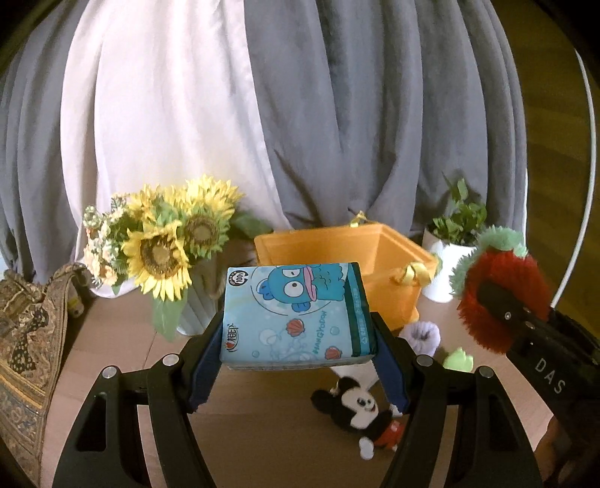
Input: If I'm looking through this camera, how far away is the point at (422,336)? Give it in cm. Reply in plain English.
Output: The z-distance from the camera to the point at (422,336) is 32 centimeters.
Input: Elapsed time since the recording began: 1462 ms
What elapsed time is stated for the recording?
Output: 1462 ms
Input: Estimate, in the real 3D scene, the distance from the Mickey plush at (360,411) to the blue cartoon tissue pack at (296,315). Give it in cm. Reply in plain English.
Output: The distance of the Mickey plush at (360,411) from the blue cartoon tissue pack at (296,315) is about 21 centimeters.
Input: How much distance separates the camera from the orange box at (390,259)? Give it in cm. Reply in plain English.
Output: From the look of it, the orange box at (390,259) is 46 centimeters from the camera.
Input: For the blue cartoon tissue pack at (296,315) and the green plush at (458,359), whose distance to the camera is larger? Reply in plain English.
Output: From the camera's viewpoint, the farther of the blue cartoon tissue pack at (296,315) and the green plush at (458,359) is the green plush.
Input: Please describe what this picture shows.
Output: A black two-fingered gripper holds a blue cartoon-printed pack above a floor with an orange bin, sunflowers, a green plant and plush toys, in front of grey and white curtains.
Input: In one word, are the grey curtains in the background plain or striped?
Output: Plain
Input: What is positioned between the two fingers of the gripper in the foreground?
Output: A blue cartoon-printed pack
